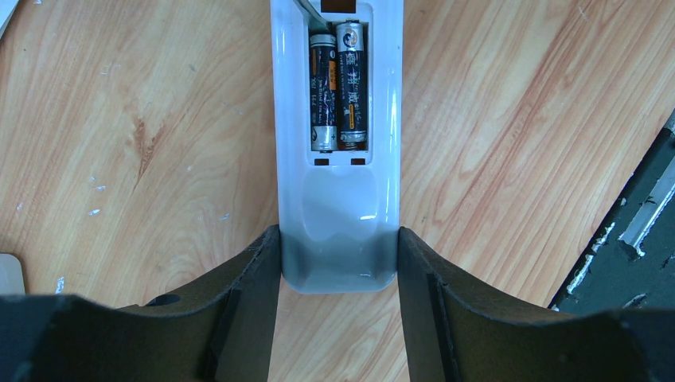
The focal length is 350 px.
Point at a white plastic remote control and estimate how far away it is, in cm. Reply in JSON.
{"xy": [338, 208], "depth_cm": 13.4}
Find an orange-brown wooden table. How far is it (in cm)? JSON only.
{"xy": [143, 143], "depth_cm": 14.1}
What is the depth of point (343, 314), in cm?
16.3
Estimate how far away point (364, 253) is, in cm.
13.8
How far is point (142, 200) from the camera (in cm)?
14.6
